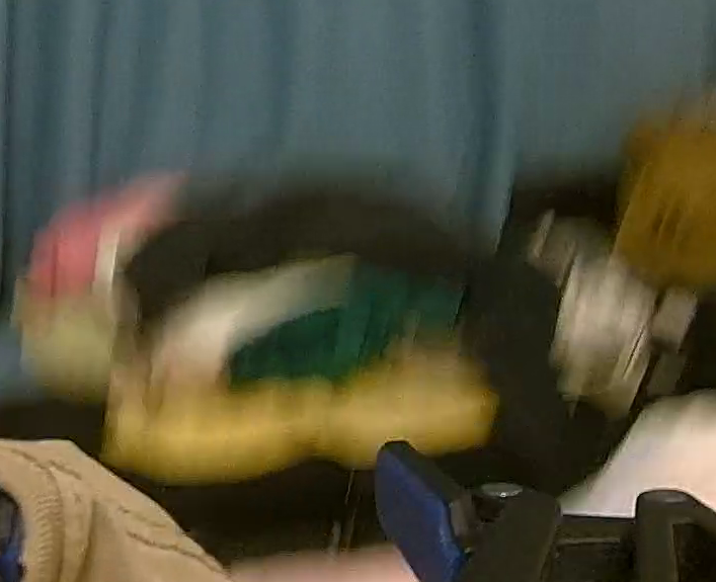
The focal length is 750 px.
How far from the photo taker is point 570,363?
976 mm

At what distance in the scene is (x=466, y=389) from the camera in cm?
96.9

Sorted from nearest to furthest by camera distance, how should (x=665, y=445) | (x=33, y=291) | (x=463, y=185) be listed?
(x=665, y=445) → (x=33, y=291) → (x=463, y=185)

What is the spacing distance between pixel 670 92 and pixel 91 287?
48.50 inches

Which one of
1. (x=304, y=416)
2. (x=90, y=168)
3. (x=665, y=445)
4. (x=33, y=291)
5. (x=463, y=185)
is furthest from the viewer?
(x=463, y=185)

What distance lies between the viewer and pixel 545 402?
36.28 inches

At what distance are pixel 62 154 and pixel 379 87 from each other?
0.56 metres

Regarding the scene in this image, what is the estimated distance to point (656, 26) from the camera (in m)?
1.43

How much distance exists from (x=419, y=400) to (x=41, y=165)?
2.396ft

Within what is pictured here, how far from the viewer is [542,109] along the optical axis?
1399 millimetres

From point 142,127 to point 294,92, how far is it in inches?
10.45

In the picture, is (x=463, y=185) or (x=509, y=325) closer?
(x=509, y=325)

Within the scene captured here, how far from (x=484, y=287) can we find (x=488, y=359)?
102 millimetres

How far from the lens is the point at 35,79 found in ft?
3.69

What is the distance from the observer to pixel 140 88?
119.1cm

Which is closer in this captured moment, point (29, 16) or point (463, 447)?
point (463, 447)

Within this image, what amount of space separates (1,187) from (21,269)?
148 mm

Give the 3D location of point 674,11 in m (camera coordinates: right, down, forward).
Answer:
(0.698, -0.579, 1.433)

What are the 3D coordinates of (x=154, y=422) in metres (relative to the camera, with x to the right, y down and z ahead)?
(-0.244, 0.162, 0.883)

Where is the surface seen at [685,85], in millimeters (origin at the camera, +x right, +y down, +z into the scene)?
(728, -434, 1494)

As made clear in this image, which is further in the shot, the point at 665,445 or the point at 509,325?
the point at 509,325

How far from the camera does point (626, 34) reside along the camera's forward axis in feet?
4.63

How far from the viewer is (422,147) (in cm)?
134.7
